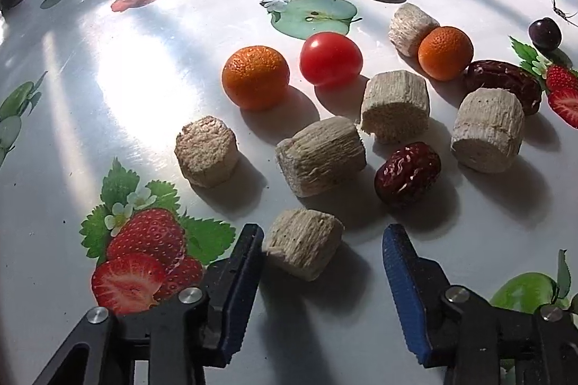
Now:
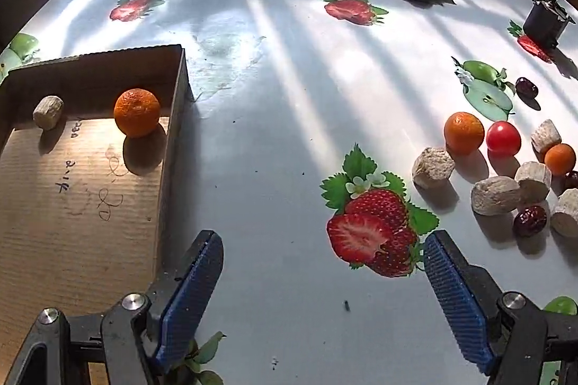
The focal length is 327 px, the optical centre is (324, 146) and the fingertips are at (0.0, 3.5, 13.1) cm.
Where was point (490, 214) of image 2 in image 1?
[313, 192]
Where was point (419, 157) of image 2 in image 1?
[175, 146]
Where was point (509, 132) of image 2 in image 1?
[330, 45]
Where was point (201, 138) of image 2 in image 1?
out of view
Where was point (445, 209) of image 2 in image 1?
[245, 209]
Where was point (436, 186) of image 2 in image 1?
[218, 179]
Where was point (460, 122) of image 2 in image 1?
[236, 65]
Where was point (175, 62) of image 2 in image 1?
out of view
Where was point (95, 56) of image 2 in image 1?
out of view
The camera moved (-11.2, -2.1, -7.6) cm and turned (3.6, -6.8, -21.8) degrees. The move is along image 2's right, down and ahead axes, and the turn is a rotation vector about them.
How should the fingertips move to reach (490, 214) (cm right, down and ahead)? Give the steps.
In image 1: (313, 192)
Lens distortion: too large to triangulate
Depth by eye ≈ 20.2 cm
Right of the camera ≈ 11.6 cm
Down from the camera ≈ 4.7 cm
From the fingertips = (right, down, depth) - fingertips = (11.6, 4.7, 20.2) - (0.0, 3.5, 13.1) = (11.6, 1.2, 7.1) cm
Between the fingers? no
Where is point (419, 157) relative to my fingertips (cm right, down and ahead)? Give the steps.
In image 1: (175, 146)
Lens distortion: small
Without the rotation = (175, 146) rotated by (-3.6, 6.8, 21.8) degrees = (225, 120)
Disparity in x = 225 - 419 = -194 px
Pixels from centre = 225 - 324 = -99 px
Depth = (focal length · move right - pixels from centre · move ahead) / disparity = (327 · (-11.2) - (-99) · (-7.6)) / (-194) = (-3662.4 - 752.4) / (-194) = -4414.8 / (-194) = 22.8 cm
Right of the camera ≈ 6.8 cm
Down from the camera ≈ 0.8 cm
From the fingertips = (right, down, depth) - fingertips = (6.8, 0.8, 22.8) - (0.0, 3.5, 13.1) = (6.8, -2.7, 9.7) cm
Between the fingers? no
